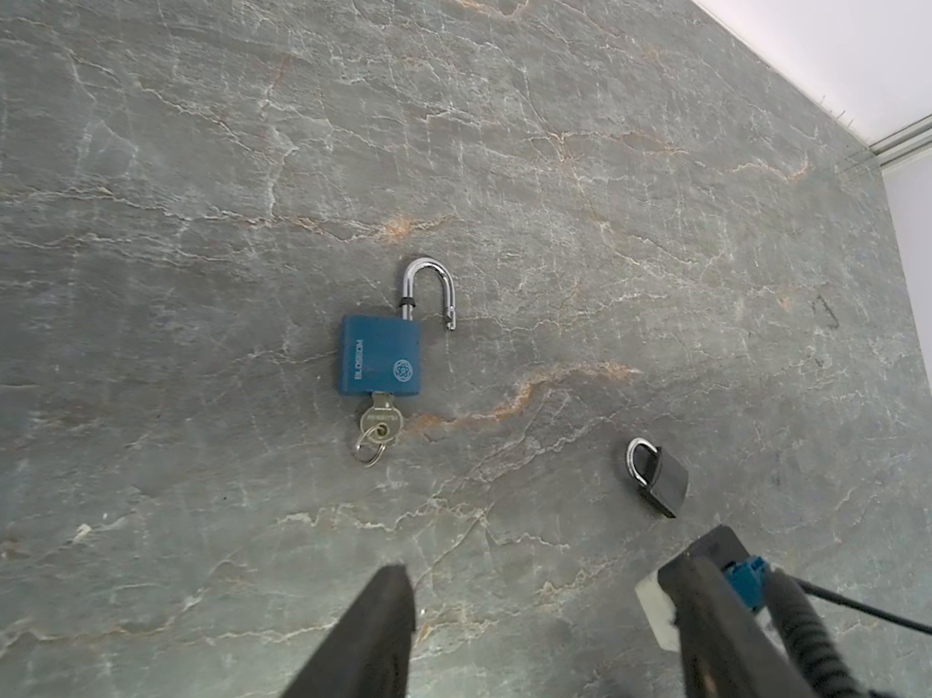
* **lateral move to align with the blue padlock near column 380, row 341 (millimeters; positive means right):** -72
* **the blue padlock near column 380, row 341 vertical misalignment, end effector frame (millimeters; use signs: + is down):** 34
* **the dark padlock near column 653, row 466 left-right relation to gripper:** right
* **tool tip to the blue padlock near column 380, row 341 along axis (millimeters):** 148
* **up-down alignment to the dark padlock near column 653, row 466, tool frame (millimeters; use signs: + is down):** 143
